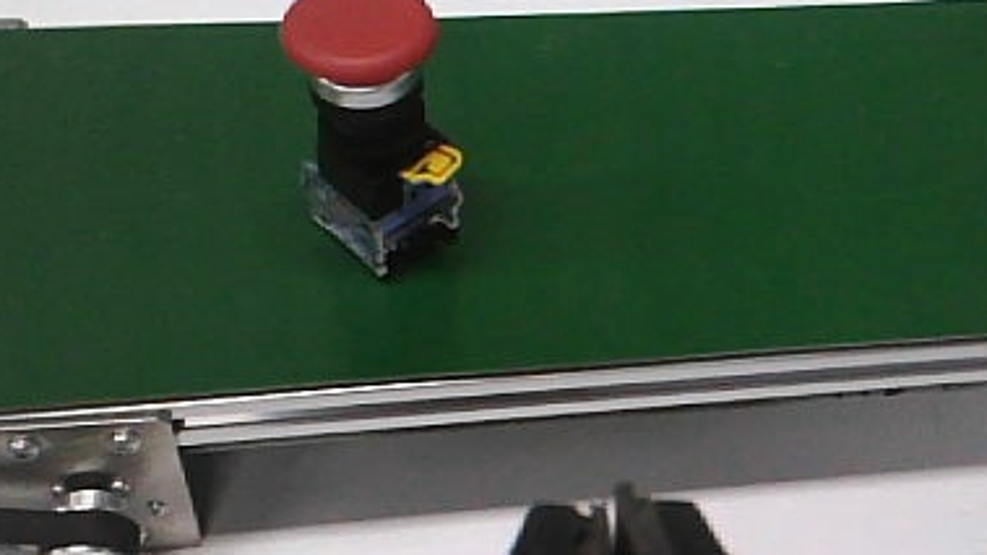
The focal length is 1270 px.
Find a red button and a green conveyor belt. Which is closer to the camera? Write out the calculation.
Red button: at (358, 32), depth ~ 31.5 cm
Green conveyor belt: at (32, 220), depth ~ 36.3 cm
Compare the depths: 31.5 < 36.3
Answer: red button
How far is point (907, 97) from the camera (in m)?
0.43
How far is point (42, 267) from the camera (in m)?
0.35
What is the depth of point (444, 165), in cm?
34.4
